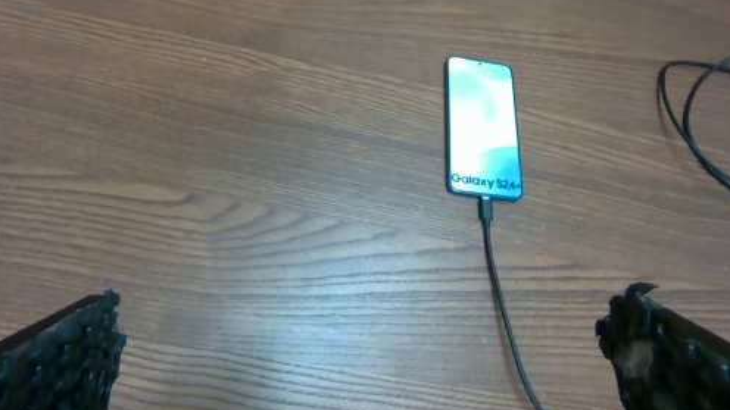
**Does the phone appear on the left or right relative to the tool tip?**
right

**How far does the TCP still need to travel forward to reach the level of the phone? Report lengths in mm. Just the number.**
350

